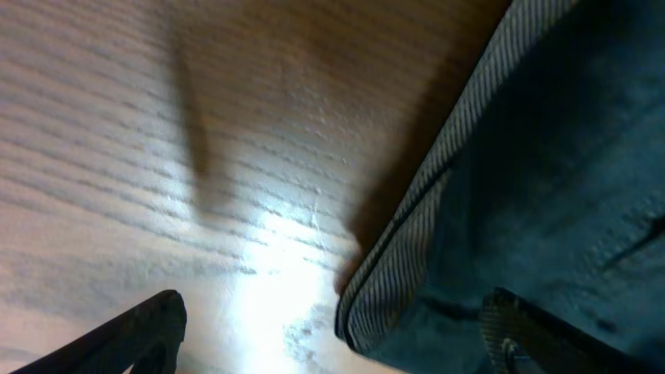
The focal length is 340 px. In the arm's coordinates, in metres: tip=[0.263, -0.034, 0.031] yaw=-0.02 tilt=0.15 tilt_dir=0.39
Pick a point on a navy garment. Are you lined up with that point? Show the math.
Navy garment: at (551, 233)
Spot straight below the gripper: (318, 230)
Error right in the picture ~ 0.093 m
Error up in the picture ~ -0.001 m
Picture right, in the arm's axes = (cos(yaw), sin(yaw)) = (cos(-0.02), sin(-0.02)) = (1.000, -0.020)
Picture up, in the arm's axes = (-sin(yaw), cos(yaw)) = (0.020, 1.000)
Move = error right * picture right + error up * picture up = 0.093 * (1.000, -0.020) + (-0.001) * (0.020, 1.000) = (0.093, -0.003) m
Target = tip + move = (0.263, -0.034) + (0.093, -0.003) = (0.356, -0.037) m
Length of the move = sqrt(0.093**2 + (-0.003)**2) = 0.093 m
Lined up (within 0.02 m)? 0.093 >= 0.02, so no
